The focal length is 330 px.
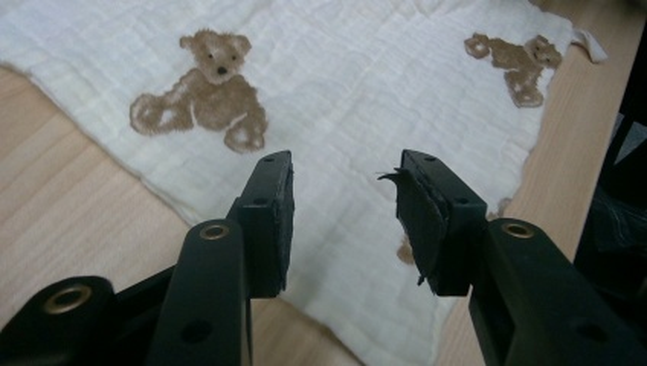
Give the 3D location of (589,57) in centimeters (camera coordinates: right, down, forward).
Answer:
(20.2, -9.6, 25.0)

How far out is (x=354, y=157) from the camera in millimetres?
170

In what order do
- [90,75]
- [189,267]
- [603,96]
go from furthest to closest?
[603,96] → [90,75] → [189,267]

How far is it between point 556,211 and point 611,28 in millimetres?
205

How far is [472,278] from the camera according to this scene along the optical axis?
7.8cm

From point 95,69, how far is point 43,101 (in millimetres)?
28

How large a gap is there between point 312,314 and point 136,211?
0.085 meters

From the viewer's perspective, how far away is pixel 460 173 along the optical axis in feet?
0.586

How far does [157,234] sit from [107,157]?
0.144 ft

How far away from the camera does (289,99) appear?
178 millimetres

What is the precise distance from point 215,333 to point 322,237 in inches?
3.95

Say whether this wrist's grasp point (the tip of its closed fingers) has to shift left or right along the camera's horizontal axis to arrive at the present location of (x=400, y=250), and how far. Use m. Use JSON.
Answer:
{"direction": "right", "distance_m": 0.026}

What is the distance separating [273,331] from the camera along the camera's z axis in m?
0.128

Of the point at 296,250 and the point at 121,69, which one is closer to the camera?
the point at 296,250

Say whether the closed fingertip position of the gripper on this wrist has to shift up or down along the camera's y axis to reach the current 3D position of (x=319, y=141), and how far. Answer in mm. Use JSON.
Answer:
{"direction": "up", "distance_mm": 24}

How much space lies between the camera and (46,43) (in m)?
0.166

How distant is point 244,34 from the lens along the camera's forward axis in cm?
19.3

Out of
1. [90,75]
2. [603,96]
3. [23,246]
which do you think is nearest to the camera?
[23,246]

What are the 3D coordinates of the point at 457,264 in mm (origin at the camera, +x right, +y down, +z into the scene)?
(32, 19, 78)

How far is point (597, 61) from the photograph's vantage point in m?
0.249

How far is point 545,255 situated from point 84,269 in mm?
149

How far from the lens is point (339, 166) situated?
0.544 feet

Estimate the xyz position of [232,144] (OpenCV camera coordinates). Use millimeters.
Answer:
(-44, -19, 160)

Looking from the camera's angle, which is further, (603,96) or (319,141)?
(603,96)

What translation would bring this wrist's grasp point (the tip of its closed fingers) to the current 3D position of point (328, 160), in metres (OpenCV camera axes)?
(-0.007, -0.013, 0.055)

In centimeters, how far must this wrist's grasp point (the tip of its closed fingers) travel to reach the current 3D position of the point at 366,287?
5.4

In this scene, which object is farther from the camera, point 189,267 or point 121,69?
point 121,69
